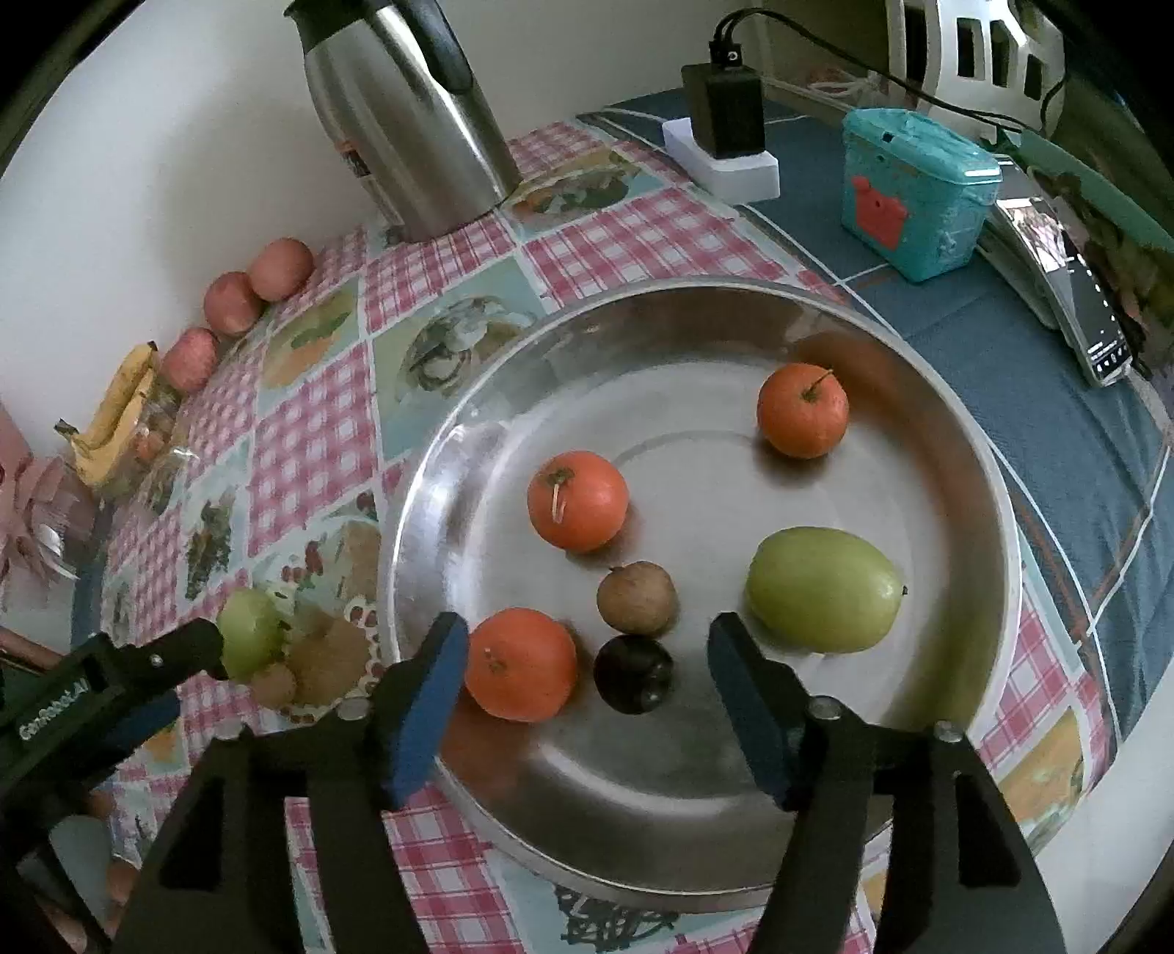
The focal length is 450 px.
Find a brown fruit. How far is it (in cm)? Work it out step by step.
Location: (637, 598)
Opposite edges: (596, 592), (678, 603)
Span in the image = √((678 − 596)² + (603 − 592)²) = 83 px
True span ≈ 2.7 cm
Depth = focal length × true span ÷ span in the image = 450 × 2.7 ÷ 83 = 14.6 cm
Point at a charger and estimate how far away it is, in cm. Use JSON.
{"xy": [727, 139], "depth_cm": 20.2}
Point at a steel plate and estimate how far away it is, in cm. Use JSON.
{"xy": [734, 294], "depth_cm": 16.7}
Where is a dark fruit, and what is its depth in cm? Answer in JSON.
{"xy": [633, 674], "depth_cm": 13.2}
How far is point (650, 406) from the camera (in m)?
0.190
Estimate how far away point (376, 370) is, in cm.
25.8
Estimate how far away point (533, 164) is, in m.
0.331
